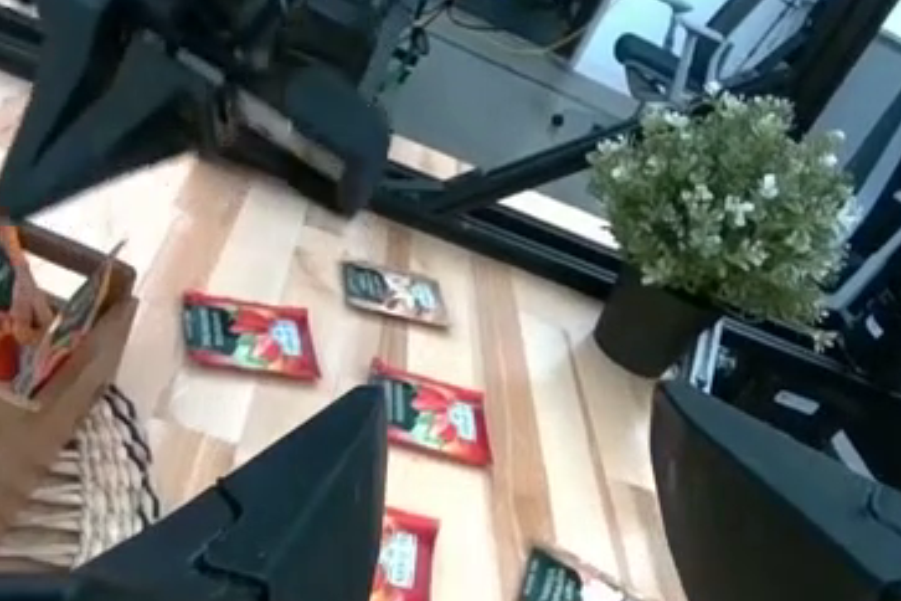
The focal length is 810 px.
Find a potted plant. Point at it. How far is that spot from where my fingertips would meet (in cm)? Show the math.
Where the fingertips would meet: at (526, 424), depth: about 11.0 cm
Potted plant: at (723, 202), depth: about 53.1 cm
Forward = object depth - fingertip depth = 53.1 - 11.0 = 42.1 cm
Right of the fingertips: about 16.9 cm
Down from the fingertips: about -7.3 cm
Distance = sqrt(forward^2 + right^2 + down^2) = sqrt(42.1^2 + 16.9^2 + (-7.3)^2) = 45.9 cm
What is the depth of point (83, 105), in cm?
27.9
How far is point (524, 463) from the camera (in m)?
0.479
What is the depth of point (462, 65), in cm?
394.7
